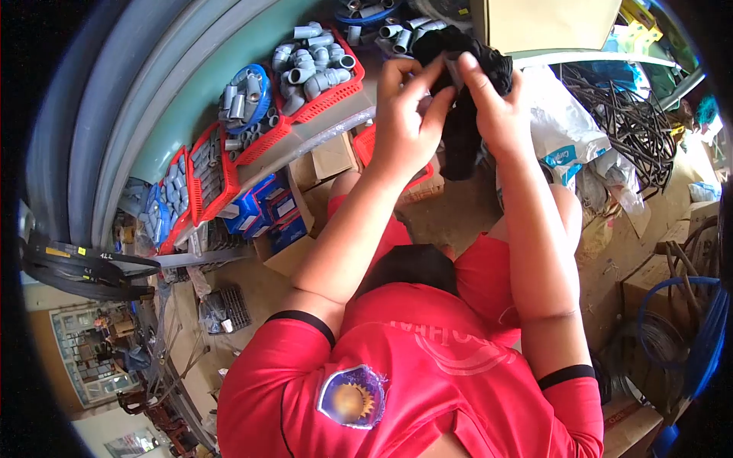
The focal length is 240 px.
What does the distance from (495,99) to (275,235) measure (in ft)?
3.582

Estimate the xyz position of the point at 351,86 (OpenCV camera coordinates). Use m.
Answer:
(-0.058, -0.312, 0.419)

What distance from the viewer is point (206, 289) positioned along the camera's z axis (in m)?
1.223

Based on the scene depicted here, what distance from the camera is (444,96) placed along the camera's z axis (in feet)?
0.687

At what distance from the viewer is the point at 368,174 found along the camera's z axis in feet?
0.902

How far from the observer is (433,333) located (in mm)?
280

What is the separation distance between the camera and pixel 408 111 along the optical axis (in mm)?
212

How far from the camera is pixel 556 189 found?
0.291 meters

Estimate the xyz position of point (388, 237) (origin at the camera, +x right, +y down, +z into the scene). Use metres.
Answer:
(0.022, 0.004, 0.578)

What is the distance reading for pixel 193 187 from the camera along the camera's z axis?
55.0cm

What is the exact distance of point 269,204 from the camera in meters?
0.941

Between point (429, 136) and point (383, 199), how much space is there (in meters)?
0.093

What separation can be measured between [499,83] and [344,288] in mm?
329

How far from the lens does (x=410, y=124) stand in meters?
0.219

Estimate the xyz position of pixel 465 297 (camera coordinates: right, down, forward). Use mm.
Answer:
(158, 115, 402)
